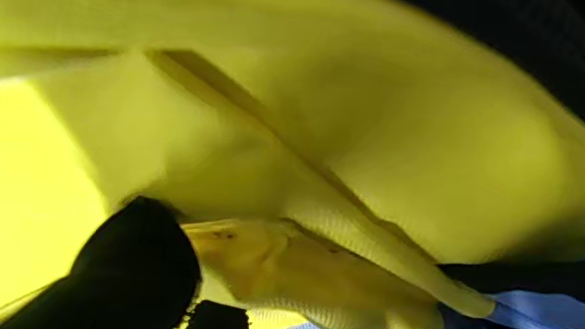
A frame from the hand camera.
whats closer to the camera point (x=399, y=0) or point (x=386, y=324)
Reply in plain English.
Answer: Looks like point (x=399, y=0).
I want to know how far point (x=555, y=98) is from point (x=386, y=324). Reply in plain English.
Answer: Roughly 5.8 cm in a straight line.
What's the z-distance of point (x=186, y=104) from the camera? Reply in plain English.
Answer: Around 9.1 cm.
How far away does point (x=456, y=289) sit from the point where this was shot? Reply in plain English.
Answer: About 10.5 cm.
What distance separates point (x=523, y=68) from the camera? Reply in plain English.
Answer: I'd say 7.3 cm.
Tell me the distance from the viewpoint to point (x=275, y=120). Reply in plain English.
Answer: Estimated at 9.2 cm.
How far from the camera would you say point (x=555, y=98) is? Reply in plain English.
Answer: Its depth is about 7.5 cm.
